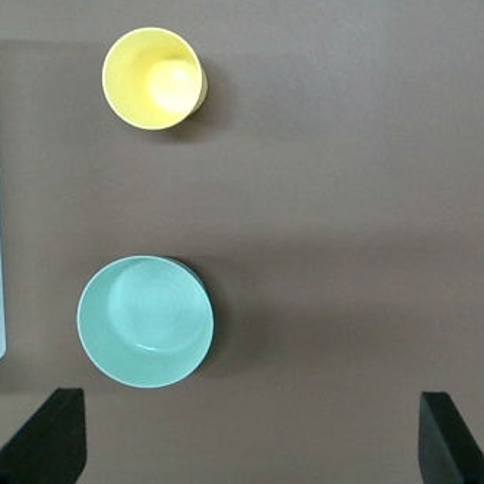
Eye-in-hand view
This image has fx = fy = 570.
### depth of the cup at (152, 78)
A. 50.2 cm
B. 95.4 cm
A.

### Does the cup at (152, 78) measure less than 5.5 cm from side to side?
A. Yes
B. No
B.

